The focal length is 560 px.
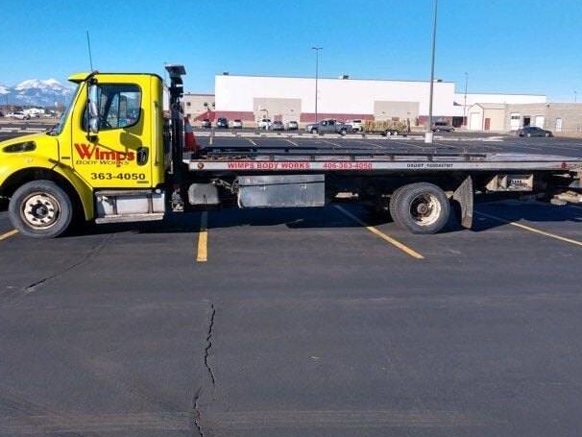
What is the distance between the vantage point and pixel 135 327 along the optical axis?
546 centimetres

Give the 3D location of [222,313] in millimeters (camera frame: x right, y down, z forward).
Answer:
(-713, 985, 5860)

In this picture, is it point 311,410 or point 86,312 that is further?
point 86,312

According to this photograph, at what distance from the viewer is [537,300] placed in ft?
21.3

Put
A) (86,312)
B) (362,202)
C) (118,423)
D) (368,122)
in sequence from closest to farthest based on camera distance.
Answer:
1. (118,423)
2. (86,312)
3. (362,202)
4. (368,122)

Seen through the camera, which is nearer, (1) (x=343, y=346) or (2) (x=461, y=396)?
(2) (x=461, y=396)

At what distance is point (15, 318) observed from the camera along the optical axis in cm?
562

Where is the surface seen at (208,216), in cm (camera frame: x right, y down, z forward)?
(-168, -4, 1150)

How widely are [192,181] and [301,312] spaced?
4.40 m

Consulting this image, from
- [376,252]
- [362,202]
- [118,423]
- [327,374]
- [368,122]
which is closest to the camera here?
[118,423]

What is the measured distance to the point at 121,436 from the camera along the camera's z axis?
3.63 m

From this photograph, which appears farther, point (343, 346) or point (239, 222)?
point (239, 222)

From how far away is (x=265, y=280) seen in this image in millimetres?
7023

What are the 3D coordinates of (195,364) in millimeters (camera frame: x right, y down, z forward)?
(-789, 1203, 4670)

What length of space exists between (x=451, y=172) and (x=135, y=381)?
7290mm

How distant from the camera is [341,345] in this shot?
5.13m

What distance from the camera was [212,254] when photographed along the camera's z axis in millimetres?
8352

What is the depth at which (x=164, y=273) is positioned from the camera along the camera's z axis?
7.29 meters

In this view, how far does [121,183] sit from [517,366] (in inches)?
251

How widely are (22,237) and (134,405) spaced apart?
20.1 ft

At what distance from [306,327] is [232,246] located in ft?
11.7

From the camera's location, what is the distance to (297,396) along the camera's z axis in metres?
4.20

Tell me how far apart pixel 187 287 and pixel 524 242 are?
591cm
